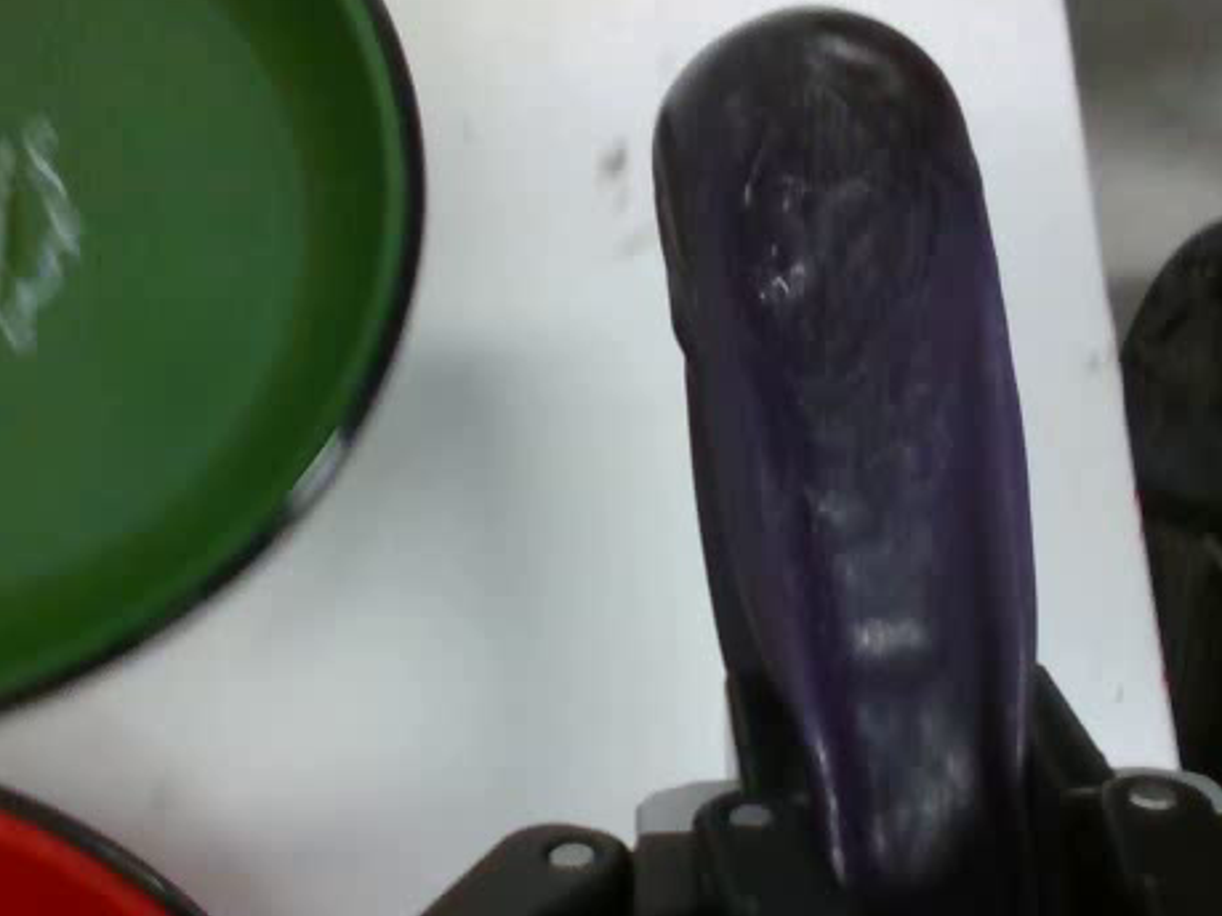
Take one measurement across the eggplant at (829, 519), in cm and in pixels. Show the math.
Actual size ≈ 3.7 cm
Edge pixels: (701, 537), (1028, 492)
Apparent size = √((1028 - 701)² + (537 - 492)²) = 330 px
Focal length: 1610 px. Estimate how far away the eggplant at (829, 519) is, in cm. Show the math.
Distance = focal length × actual size / apparent size = 1610 × 3.7 / 330 = 18.1 cm
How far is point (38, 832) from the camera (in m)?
0.273
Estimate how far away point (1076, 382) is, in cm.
36.1
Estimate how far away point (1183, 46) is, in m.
1.020
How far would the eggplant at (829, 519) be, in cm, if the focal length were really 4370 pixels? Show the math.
Distance = focal length × actual size / apparent size = 4370 × 3.7 / 330 = 49.0 cm
